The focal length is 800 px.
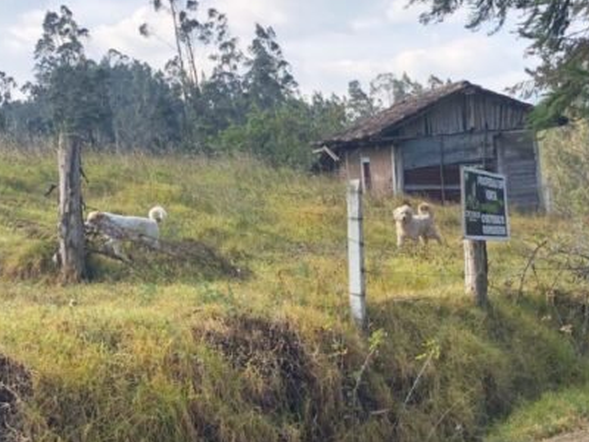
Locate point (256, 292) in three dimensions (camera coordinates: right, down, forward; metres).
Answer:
(-0.34, 0.65, 7.36)

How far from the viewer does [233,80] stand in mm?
56118

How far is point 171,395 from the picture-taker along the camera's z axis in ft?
16.4

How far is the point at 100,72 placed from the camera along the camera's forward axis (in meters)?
47.1

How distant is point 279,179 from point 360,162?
15.7ft

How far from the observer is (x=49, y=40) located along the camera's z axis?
5368 centimetres

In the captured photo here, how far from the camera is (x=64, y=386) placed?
4702 millimetres

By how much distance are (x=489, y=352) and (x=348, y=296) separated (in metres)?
1.52

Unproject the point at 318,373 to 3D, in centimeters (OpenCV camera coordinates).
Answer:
(18, 112, 590)

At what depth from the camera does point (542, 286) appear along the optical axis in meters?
8.78

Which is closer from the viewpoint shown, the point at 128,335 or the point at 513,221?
the point at 128,335

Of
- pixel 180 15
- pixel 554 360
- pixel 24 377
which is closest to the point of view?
pixel 24 377

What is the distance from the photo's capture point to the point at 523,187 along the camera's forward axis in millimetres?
23918

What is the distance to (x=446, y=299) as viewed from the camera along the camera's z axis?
7725 mm

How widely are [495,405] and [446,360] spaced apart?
0.65 metres

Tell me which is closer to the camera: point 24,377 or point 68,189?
point 24,377

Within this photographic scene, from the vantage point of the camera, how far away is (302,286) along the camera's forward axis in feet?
25.3

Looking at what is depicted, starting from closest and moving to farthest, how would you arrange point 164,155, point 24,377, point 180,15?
point 24,377 → point 164,155 → point 180,15

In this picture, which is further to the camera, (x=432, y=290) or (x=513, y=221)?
(x=513, y=221)

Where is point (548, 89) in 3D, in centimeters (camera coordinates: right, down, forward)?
(433, -225, 1347)

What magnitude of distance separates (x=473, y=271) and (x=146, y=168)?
40.7 feet

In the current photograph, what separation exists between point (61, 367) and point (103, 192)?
38.9 ft

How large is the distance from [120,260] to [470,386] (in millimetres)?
4529
